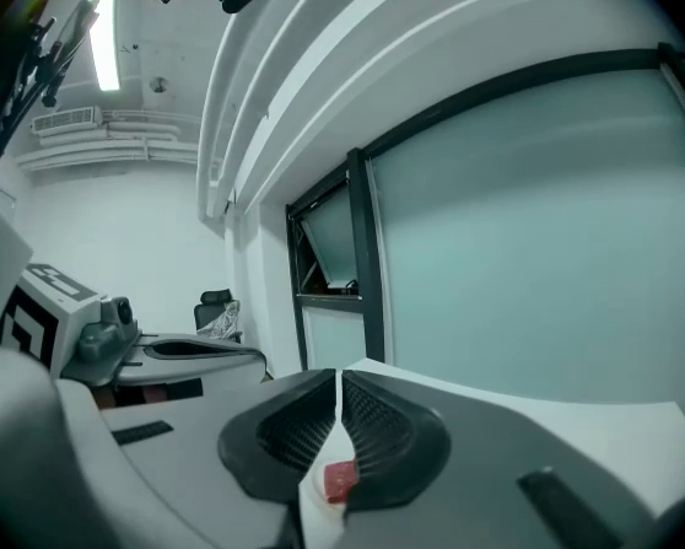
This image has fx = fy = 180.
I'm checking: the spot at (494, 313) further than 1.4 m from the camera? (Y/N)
N
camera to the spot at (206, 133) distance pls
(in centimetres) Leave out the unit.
80.0
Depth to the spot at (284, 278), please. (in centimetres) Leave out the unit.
166.9
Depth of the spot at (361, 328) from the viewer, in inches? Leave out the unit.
46.6
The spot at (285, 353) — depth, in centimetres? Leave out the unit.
165.8
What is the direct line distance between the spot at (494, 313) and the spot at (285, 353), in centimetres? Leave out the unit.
166.6
